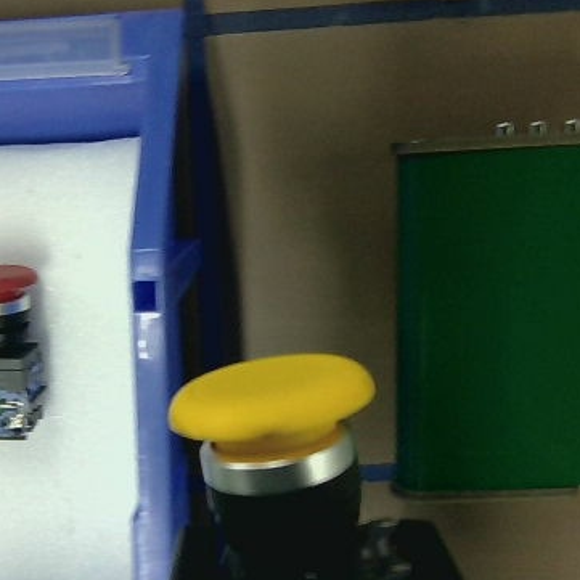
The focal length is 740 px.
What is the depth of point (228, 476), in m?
0.139
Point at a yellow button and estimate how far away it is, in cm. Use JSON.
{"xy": [272, 408], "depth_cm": 14.3}
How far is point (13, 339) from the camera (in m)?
0.341
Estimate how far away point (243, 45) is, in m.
0.368
